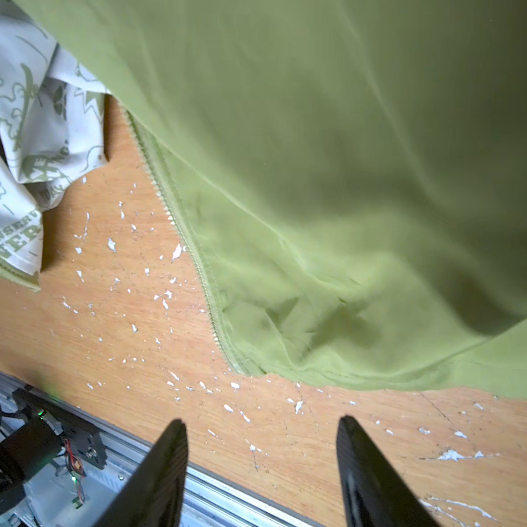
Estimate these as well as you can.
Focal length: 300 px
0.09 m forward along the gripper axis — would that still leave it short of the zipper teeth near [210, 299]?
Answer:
Yes
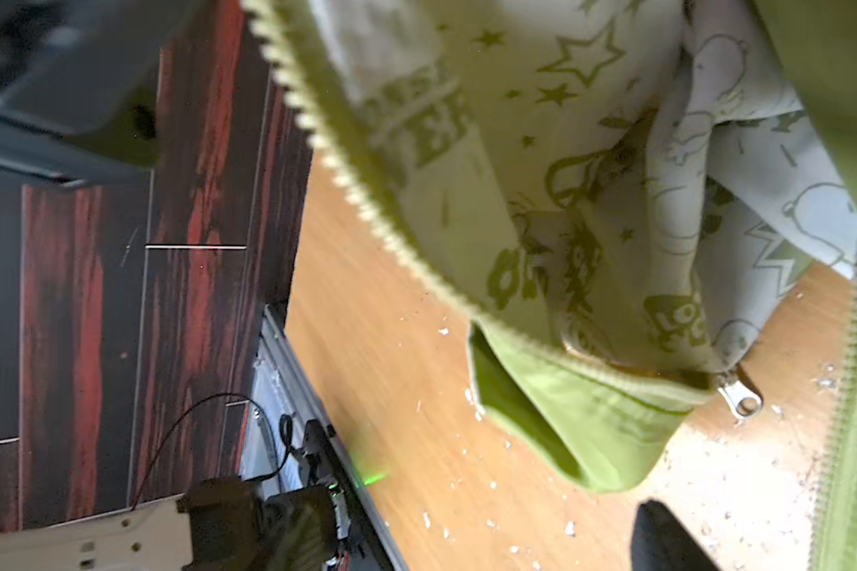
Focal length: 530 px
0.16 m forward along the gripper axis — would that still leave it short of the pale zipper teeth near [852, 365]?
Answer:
No
